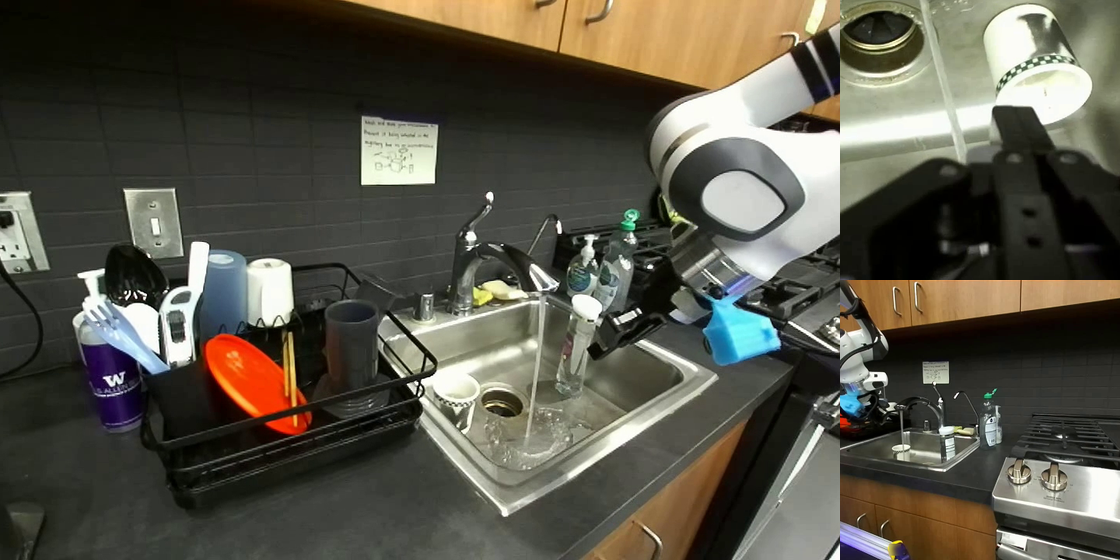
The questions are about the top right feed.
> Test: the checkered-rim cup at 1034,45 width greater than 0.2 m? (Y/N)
N.
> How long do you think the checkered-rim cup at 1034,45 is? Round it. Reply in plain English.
Taking its longest dimension, the checkered-rim cup at 1034,45 measures about 0.11 m.
